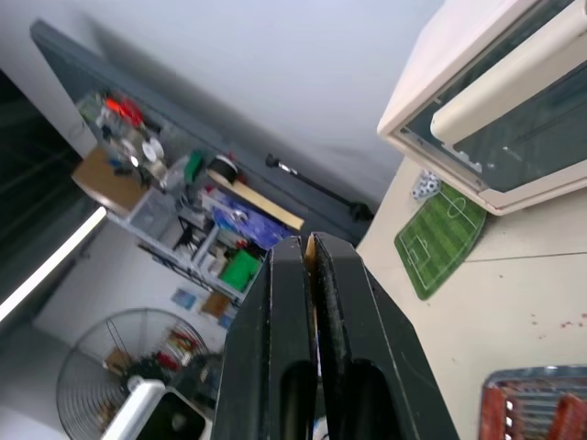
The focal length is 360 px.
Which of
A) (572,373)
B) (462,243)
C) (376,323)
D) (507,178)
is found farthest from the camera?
(462,243)

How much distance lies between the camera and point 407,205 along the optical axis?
26.40 inches

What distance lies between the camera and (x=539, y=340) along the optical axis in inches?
11.63

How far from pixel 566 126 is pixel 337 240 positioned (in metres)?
0.303

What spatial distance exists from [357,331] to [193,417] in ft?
0.594

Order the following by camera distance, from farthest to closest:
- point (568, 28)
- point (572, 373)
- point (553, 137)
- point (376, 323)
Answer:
point (553, 137) > point (572, 373) > point (568, 28) > point (376, 323)

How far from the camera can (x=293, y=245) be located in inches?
3.36

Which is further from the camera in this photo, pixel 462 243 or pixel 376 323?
pixel 462 243

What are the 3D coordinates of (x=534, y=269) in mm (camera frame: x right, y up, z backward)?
(238, -49, -344)

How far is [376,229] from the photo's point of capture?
0.754m

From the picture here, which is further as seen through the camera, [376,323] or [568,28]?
[568,28]

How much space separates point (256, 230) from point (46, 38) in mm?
904

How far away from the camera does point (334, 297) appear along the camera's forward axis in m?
0.070

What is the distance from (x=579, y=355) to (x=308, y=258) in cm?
28.6

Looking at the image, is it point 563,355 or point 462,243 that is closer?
point 563,355

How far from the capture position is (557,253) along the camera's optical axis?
33.1 centimetres

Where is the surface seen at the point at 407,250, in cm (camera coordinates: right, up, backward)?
(19.3, -5.1, -57.7)

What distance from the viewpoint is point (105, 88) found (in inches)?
45.10

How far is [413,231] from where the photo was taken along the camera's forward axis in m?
0.591

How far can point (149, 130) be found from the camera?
1.232 meters

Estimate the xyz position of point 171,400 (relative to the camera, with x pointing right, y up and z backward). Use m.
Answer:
(-0.064, -0.101, -0.200)

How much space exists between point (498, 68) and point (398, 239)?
1.363 feet

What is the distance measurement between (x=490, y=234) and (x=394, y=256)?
201 millimetres
